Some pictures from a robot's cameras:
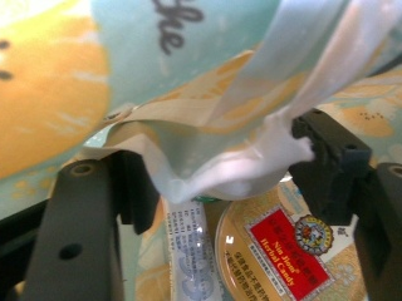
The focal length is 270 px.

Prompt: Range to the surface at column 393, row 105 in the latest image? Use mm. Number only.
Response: 167

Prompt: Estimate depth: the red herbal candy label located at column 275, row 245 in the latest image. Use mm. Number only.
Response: 123

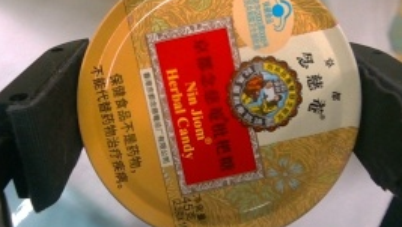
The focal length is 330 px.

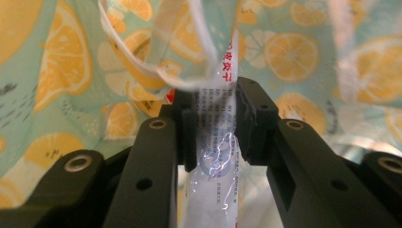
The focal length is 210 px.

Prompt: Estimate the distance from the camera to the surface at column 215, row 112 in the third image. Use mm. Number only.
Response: 103

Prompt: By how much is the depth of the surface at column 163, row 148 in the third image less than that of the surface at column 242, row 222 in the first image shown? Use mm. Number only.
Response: 62

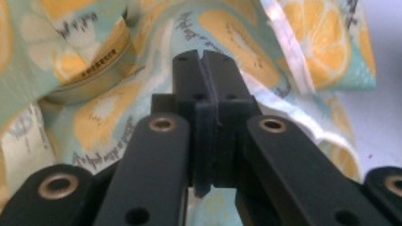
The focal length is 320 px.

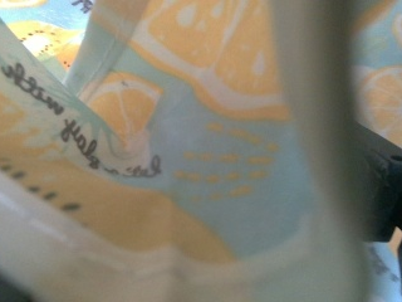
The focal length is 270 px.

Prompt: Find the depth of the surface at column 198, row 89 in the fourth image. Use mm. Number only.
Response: 93

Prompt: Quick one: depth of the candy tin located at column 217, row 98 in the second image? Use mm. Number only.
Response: 77

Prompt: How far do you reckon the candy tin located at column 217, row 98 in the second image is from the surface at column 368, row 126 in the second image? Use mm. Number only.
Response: 39

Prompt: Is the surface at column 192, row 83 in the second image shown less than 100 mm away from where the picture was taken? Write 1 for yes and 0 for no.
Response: 1

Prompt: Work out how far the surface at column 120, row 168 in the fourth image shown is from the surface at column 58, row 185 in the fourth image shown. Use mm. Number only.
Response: 12

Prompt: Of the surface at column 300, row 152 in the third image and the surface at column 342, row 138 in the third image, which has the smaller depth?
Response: surface at column 300, row 152 in the third image

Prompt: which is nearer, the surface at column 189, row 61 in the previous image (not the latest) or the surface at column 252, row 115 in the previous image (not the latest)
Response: surface at column 252, row 115 in the previous image (not the latest)

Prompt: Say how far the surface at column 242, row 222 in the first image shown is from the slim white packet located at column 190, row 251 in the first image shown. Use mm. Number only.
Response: 28

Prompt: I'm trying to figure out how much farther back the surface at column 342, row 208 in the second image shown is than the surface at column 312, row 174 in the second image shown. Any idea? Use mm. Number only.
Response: 141

